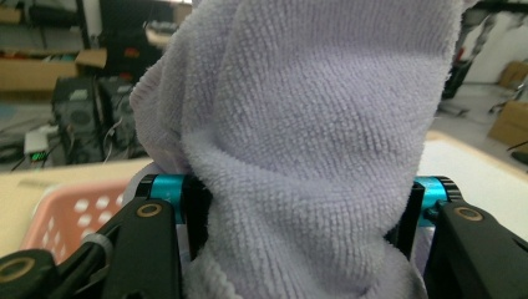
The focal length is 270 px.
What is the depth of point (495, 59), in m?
3.913
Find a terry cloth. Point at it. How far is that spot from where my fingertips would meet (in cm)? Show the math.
Where the fingertips would meet: at (287, 167), depth ~ 11.4 cm
Terry cloth: at (299, 143), depth ~ 6.4 cm
Ahead = object depth - fingertip depth = 6.4 - 11.4 = -5.0 cm
Right of the fingertips ~ -0.1 cm
Down from the fingertips ~ -0.9 cm
Straight-line distance = sqrt(ahead**2 + right**2 + down**2) = sqrt((-5.0)**2 + (-0.1)**2 + (-0.9)**2) = 5.1 cm
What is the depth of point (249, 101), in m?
0.066
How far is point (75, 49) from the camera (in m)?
2.266
